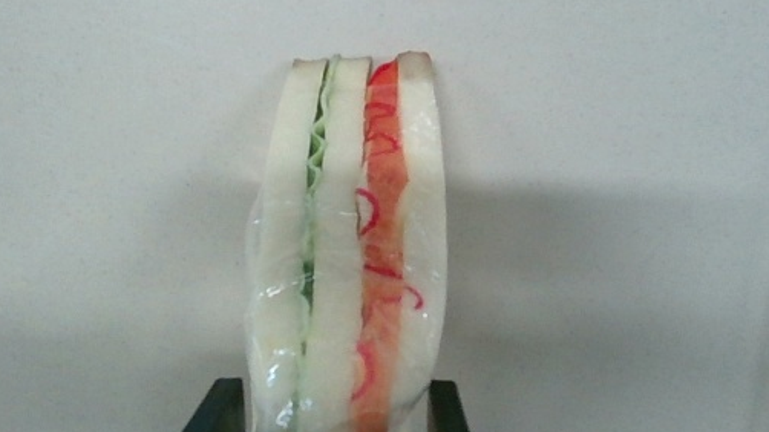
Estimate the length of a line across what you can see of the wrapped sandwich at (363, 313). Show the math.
True size ≈ 4.9 cm
Edge pixels: (245, 312), (443, 315)
Size in pixels = √((443 − 245)² + (315 − 312)²) = 198 px
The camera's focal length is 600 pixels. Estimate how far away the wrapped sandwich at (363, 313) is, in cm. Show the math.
Distance = focal length × true size / size in pixels = 600 × 4.9 / 198 = 14.8 cm
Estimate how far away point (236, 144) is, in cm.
20.2
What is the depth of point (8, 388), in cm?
21.8
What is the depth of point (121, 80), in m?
0.196
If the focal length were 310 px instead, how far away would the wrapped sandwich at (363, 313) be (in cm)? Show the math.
Distance = focal length × true size / size in pixels = 310 × 4.9 / 198 = 7.7 cm
